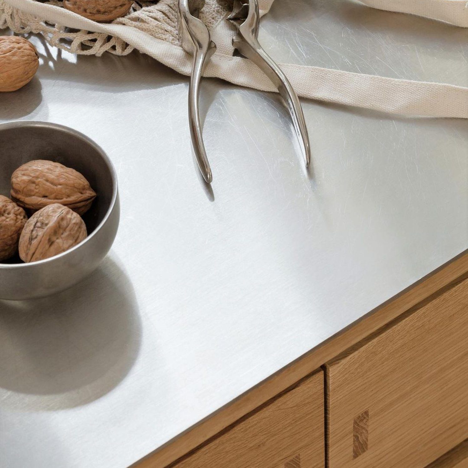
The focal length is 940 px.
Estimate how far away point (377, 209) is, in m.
0.483
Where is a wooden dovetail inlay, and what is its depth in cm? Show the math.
Pixel: (360, 434)
Opposite edges: (356, 457), (364, 411)
Apparent size = √((364 - 356)² + (457 - 411)²) = 47 px
True size ≈ 2.6 cm
Depth = focal length × true size / apparent size = 940 × 2.6 / 47 = 52.0 cm
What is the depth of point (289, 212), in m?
0.483
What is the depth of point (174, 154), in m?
0.511
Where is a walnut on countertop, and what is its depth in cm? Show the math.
Pixel: (50, 187)
Opposite edges: (11, 180), (95, 194)
Apparent size = √((95 - 11)² + (194 - 180)²) = 85 px
True size ≈ 4.0 cm
Depth = focal length × true size / apparent size = 940 × 4.0 / 85 = 44.2 cm
